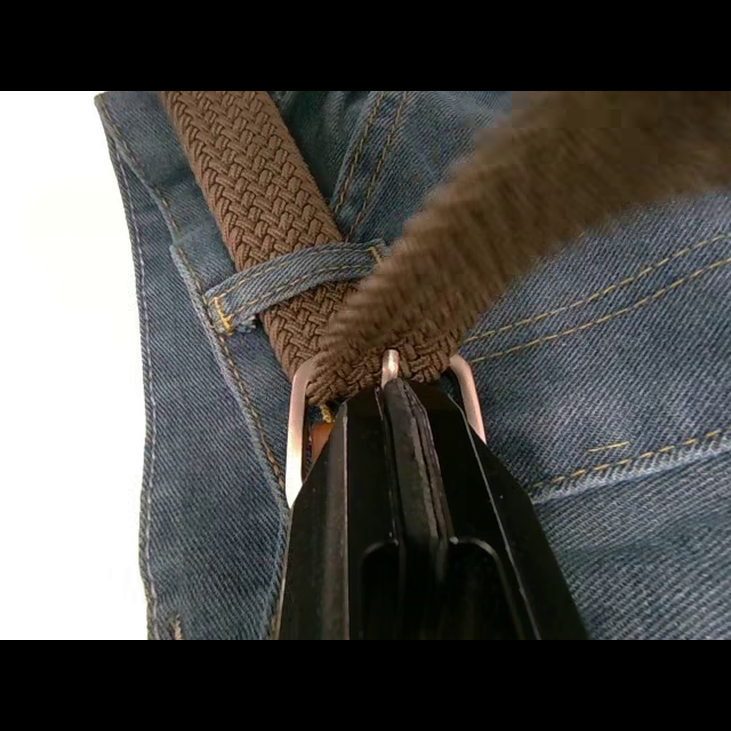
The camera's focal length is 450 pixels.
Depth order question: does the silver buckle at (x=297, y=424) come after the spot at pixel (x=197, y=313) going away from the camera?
no
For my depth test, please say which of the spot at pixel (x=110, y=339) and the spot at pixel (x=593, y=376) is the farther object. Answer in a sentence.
Depth comparison of the spot at pixel (x=110, y=339) and the spot at pixel (x=593, y=376): the farther is the spot at pixel (x=110, y=339).
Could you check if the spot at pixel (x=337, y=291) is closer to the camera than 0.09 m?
no
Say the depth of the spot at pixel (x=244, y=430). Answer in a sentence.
Relative to the camera, the spot at pixel (x=244, y=430) sits at a depth of 0.114 m.
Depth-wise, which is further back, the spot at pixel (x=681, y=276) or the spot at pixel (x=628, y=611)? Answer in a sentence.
Of the spot at pixel (x=681, y=276) and the spot at pixel (x=628, y=611), the one with the larger depth is the spot at pixel (x=681, y=276).
